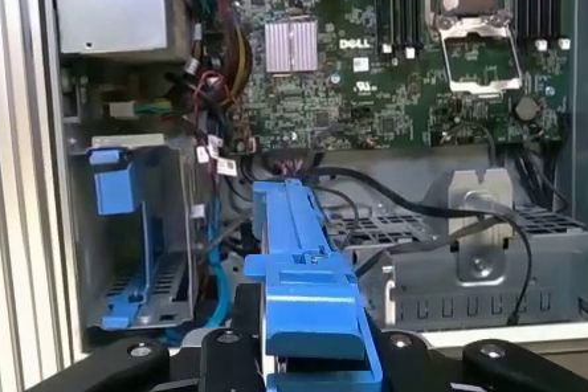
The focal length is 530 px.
Looking at the square silver processor chip at [290, 39], how wide is it?
Options: 4.5 cm | 2.4 cm
4.5 cm
What's the z-distance of the square silver processor chip at [290, 39] from the camera?
Options: 92.3 cm | 45.7 cm
45.7 cm
